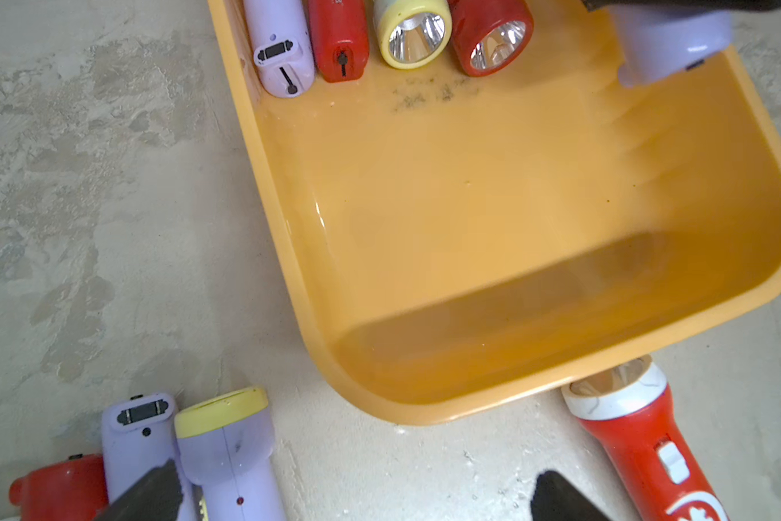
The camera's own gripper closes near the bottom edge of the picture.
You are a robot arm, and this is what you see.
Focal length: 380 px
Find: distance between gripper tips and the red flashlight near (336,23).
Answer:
About 23.2 cm from the red flashlight near (336,23).
